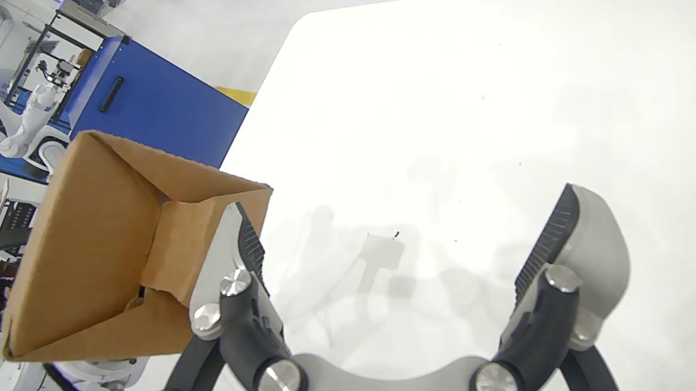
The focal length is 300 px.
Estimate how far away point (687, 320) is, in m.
0.222
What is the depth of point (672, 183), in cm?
25.5
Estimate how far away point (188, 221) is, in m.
0.131
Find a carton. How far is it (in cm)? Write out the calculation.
Location: (105, 245)
Edges: (103, 360), (170, 154)
Span in pixels = √((170 − 103)² + (360 − 154)²) = 217 px
Physical span ≈ 8.6 cm
Distance from the camera = focal length × physical span ÷ span in pixels = 300 × 8.6 ÷ 217 = 11.9 cm
